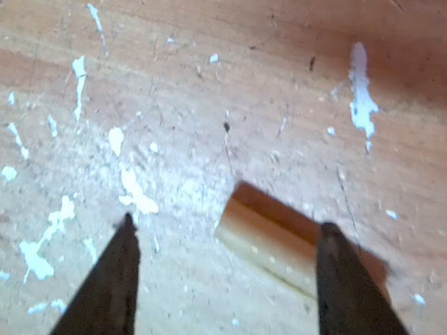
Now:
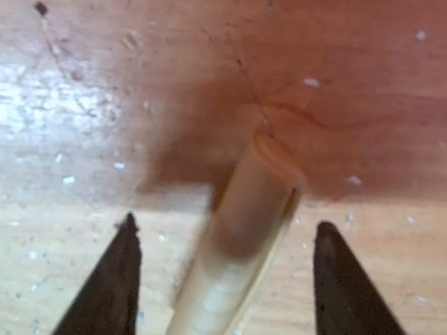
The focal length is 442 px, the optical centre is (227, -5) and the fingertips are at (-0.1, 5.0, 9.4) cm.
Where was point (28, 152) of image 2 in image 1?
[199, 214]
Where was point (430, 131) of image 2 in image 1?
out of view
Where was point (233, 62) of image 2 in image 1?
[338, 187]
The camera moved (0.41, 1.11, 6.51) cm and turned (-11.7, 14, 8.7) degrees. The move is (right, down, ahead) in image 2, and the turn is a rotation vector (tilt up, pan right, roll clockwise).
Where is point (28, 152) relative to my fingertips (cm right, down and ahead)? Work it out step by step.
Match in image 1: (199, 214)
Lens distortion: small
Without the rotation = (199, 214) rotated by (11.7, -14, -8.7) degrees = (119, 126)
Disparity in x = 119 - 28 = 91 px
Pixels from centre = 119 - 227 = -108 px
Depth = (focal length * move right - pixels from centre * move ahead) / disparity = (442 * 0.41 - (-108) * 6.51) / 91 = (181.22 - (-703.08)) / 91 = 884.3 / 91 = 9.7 cm
Right of the camera ~ -4.4 cm
Down from the camera ~ 3.2 cm
Offset = (right, down, depth) - fingertips = (-4.4, 3.2, 9.7) - (-0.1, 5.0, 9.4) = (-4.3, -1.8, 0.3) cm
Between the fingers? maybe
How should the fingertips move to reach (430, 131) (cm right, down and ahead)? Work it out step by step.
Match in image 1: out of view, so can't triangulate
Depth ~ 10.2 cm
Right of the camera = (x - centre x) * depth / focal length = (430 - 227) * 10.2 / 442 = 4.7 cm
Down from the camera = (y - centre y) * depth / focal length = (131 - (-5)) * 10.2 / 442 = 3.1 cm
Offset = (right, down, depth) - fingertips = (4.7, 3.1, 10.2) - (-0.1, 5.0, 9.4) = (4.8, -1.9, 0.8) cm
Between the fingers? no
